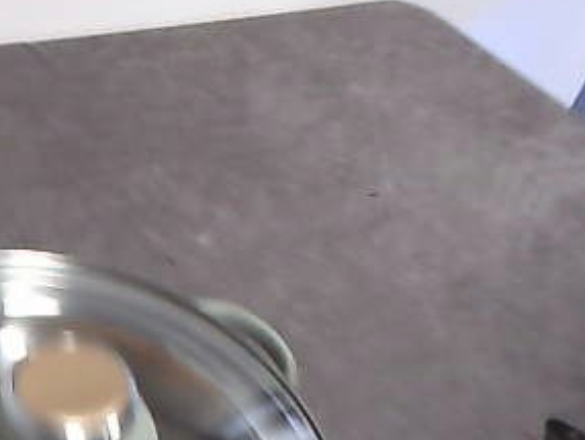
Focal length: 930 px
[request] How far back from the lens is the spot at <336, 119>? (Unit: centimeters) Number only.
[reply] 91.4
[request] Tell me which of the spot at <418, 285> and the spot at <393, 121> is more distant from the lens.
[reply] spot at <393, 121>
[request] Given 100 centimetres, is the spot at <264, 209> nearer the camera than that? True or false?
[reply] True
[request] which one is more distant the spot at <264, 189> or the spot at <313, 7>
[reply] spot at <313, 7>
